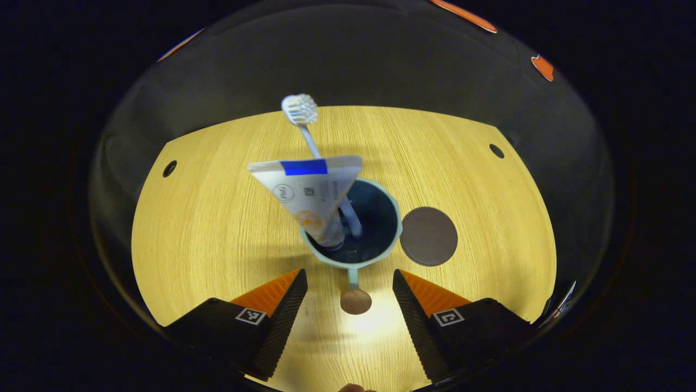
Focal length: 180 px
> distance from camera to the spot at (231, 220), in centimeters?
26.4 centimeters.
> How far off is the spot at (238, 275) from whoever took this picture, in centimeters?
22.2 centimeters.
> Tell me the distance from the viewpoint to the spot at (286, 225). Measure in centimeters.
26.8 centimeters.
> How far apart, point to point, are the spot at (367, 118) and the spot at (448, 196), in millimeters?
279 millimeters.
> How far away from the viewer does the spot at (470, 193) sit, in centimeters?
30.9 centimeters.
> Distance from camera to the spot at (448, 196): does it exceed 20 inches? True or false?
False.
